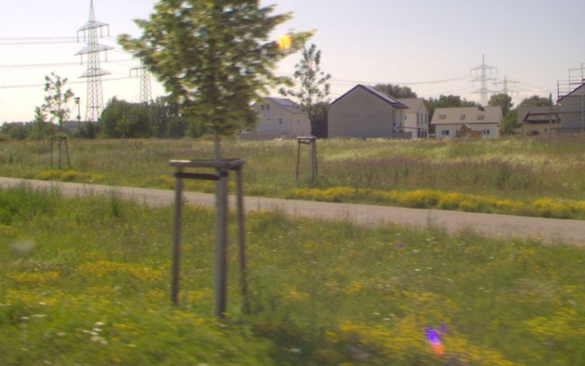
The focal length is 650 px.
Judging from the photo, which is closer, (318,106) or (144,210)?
(144,210)

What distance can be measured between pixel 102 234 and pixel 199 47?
317 inches

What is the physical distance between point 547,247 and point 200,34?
294 inches

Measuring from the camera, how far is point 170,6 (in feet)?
20.1

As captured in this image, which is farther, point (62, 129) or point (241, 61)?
point (62, 129)

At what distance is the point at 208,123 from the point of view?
265 inches

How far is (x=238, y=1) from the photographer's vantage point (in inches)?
246

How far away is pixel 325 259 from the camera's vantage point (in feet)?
36.7

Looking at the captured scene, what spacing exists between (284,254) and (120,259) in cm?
291

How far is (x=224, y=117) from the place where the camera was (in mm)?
6232

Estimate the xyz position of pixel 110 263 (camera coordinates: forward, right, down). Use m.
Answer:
(10.30, -2.76, 1.18)

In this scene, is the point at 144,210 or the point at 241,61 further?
the point at 144,210

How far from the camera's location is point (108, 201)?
1793 cm

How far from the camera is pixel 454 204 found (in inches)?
679

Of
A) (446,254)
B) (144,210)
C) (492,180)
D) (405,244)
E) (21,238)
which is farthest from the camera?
(492,180)

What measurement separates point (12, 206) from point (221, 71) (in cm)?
1292

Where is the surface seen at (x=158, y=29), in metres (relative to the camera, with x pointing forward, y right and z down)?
(6.91, -1.41, -1.56)

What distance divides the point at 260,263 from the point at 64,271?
2.92 m

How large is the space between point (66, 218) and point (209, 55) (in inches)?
462

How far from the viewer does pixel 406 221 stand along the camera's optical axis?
15086mm

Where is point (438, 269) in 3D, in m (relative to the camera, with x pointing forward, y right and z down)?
(9.99, 2.27, 1.29)

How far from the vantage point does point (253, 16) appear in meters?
6.46

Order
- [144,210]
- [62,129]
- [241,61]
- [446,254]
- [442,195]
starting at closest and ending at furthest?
[241,61]
[446,254]
[144,210]
[442,195]
[62,129]
